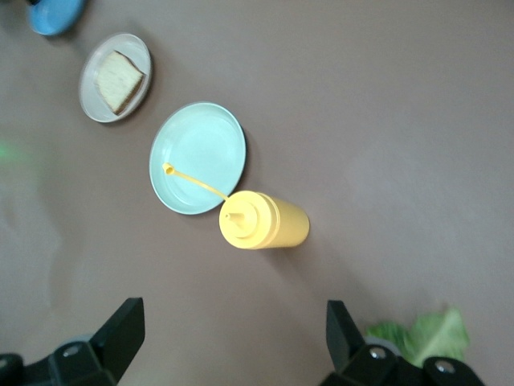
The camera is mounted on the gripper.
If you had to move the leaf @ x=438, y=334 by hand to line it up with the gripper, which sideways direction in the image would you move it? left
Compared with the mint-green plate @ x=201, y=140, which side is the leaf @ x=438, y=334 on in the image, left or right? right
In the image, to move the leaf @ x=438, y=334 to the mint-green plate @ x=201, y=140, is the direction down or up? up
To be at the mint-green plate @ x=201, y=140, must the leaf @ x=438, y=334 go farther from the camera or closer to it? farther
